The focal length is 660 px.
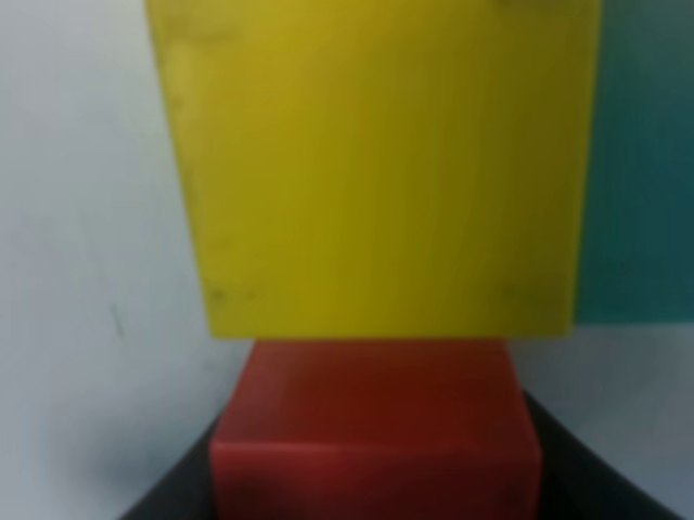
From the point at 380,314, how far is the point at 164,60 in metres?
0.034

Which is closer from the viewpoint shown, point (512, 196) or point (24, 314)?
point (512, 196)

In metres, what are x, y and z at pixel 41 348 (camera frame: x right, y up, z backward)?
(-0.055, -0.016, -0.119)

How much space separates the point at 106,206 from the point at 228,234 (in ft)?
0.155

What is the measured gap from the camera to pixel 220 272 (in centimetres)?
7.1

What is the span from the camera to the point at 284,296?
72mm

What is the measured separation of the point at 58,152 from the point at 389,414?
66 millimetres

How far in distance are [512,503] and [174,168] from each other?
7.0cm

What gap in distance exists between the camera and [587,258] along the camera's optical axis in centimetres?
7.2

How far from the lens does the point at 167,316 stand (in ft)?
0.377

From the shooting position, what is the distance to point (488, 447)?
0.273 ft

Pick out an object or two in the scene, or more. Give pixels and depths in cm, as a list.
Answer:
- solid yellow cube (374, 163): 6.6 cm

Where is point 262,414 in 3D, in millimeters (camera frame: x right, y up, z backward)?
(-12, -21, -90)

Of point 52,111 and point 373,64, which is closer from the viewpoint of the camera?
point 373,64

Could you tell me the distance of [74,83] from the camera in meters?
0.101

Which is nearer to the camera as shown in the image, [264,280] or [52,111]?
[264,280]

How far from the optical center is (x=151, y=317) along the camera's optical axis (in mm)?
115

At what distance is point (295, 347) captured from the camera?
0.102 metres
